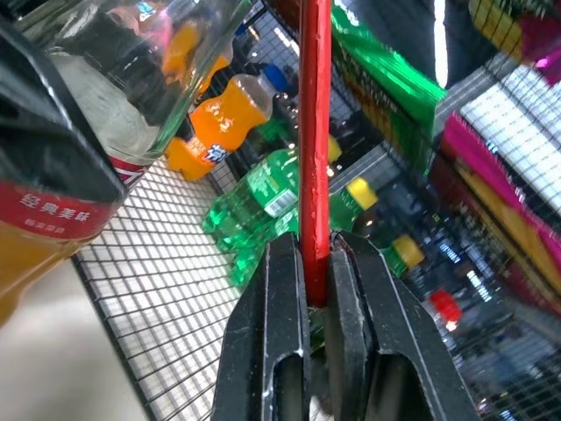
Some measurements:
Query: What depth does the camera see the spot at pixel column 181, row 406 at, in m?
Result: 0.199
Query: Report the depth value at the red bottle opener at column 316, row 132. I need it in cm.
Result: 8.7
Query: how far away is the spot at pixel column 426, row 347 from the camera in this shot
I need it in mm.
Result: 60
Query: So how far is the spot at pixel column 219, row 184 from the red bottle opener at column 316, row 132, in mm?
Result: 417
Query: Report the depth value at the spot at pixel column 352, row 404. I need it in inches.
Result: 2.5
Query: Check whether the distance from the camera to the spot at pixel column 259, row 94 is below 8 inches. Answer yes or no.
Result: No
